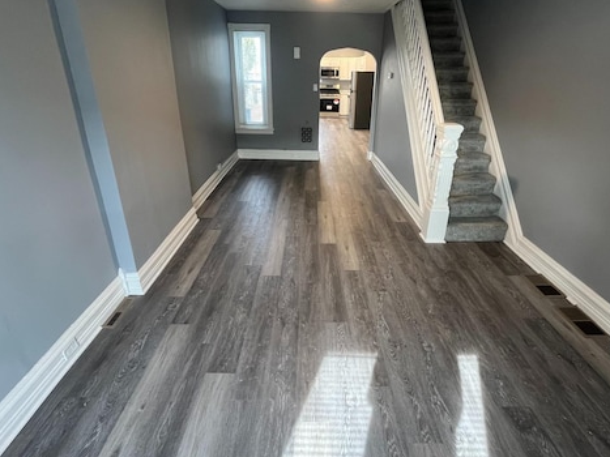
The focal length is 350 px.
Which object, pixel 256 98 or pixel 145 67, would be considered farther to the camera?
pixel 256 98

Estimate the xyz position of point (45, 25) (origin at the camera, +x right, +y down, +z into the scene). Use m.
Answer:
(-1.24, -0.97, 1.65)

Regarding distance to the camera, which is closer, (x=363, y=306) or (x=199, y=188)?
(x=363, y=306)

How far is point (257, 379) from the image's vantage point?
185 cm

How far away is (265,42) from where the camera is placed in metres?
5.34

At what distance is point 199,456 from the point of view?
149 cm

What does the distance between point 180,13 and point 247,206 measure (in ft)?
6.71

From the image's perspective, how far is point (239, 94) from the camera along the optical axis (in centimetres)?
567

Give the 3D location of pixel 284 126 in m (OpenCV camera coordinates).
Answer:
(-0.35, -1.75, 5.85)

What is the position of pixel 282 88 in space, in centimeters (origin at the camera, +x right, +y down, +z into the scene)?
(-36, -230, 562)

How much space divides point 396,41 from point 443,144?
2206 millimetres

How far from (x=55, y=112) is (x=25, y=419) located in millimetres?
1434

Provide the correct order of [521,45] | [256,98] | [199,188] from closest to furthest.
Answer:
[521,45] → [199,188] → [256,98]

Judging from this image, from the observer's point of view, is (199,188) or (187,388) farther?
(199,188)

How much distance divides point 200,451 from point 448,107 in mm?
3815

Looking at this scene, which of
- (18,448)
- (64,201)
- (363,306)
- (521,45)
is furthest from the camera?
(521,45)

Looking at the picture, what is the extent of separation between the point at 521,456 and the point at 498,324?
868 mm

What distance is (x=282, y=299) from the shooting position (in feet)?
8.05

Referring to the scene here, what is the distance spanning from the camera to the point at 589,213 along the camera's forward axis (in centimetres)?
230

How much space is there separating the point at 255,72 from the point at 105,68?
13.1 feet

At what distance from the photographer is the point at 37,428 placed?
62.9 inches

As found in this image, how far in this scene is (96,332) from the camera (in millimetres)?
2120

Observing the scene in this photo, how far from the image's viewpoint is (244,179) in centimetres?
500
